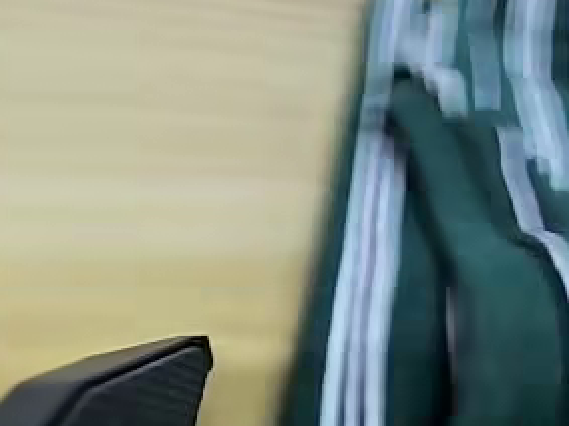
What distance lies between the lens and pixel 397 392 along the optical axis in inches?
3.80

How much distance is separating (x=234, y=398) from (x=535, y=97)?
0.387ft

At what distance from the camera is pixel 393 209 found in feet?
0.414

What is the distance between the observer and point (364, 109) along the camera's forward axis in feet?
0.514

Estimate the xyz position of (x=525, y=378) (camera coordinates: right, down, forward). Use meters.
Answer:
(0.041, 0.028, 0.096)

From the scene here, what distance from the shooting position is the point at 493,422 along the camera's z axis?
0.091m

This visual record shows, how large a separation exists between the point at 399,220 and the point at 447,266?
1.5 centimetres

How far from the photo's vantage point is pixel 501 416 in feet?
0.299

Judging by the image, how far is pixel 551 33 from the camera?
0.672ft

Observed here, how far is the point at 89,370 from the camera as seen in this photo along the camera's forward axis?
0.078m

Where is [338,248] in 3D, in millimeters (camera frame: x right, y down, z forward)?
(11, 7, 121)

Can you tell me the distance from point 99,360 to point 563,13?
19.5 centimetres

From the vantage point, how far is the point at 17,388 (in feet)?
0.245

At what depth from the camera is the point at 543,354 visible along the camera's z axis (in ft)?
0.323

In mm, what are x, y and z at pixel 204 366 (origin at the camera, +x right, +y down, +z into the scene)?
(-13, 24, 98)
